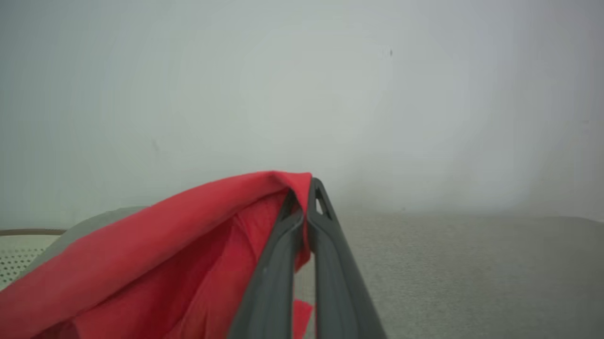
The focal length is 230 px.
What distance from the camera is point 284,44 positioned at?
0.365 m

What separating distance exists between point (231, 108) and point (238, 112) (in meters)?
0.013

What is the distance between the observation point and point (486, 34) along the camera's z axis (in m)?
0.407

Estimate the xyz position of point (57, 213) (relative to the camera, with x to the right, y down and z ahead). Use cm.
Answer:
(-45.8, 9.7, 41.6)

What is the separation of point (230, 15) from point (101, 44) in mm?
191

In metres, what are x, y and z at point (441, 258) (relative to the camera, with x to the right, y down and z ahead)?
(0.181, 0.123, 0.288)

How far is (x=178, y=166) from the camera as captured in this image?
16.49 inches

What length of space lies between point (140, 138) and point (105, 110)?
6.4 centimetres

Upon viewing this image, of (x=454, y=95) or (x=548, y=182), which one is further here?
(x=548, y=182)

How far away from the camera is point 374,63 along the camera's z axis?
0.400 metres

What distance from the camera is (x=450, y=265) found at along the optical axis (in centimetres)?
27.9

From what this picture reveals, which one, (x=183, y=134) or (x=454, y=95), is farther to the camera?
(x=454, y=95)

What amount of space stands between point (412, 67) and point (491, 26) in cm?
16.7

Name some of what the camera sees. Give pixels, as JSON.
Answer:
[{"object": "red garment", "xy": [141, 245]}]

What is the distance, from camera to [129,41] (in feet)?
1.068

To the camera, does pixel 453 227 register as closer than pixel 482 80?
Yes

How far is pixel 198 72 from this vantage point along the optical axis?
0.360 m

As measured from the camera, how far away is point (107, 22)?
31.1cm
